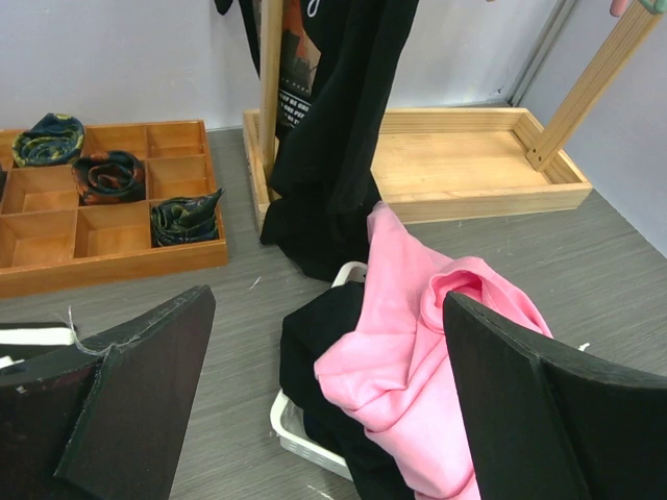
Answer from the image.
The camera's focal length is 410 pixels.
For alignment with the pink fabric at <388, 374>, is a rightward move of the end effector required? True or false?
true
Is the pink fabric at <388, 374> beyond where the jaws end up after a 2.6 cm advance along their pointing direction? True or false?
true
